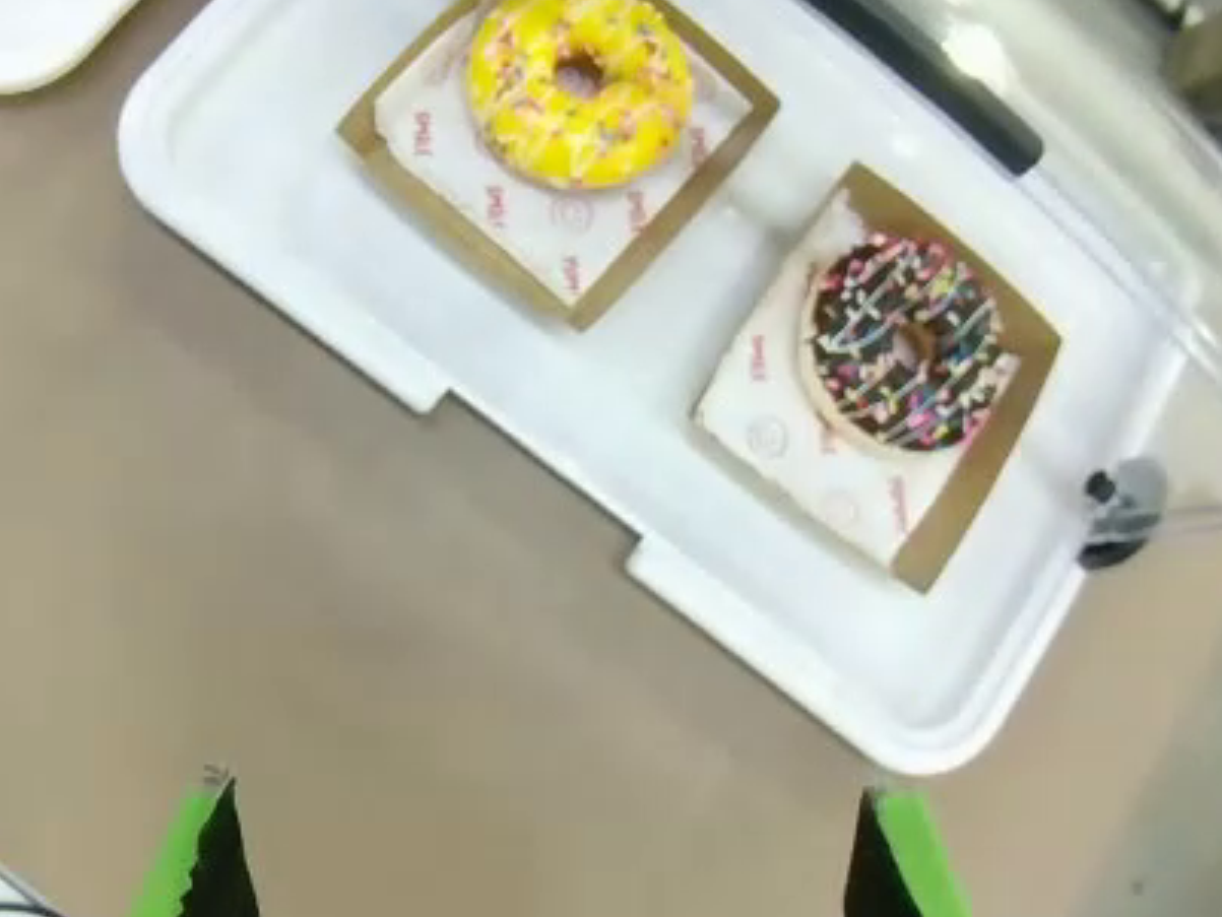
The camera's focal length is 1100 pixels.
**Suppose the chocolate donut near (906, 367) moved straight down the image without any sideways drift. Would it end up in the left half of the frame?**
no

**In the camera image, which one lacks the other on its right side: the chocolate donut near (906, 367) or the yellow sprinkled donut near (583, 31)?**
the chocolate donut

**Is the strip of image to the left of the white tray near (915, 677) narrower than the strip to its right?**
no

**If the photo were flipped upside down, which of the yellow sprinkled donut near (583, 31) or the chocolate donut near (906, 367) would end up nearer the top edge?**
the chocolate donut

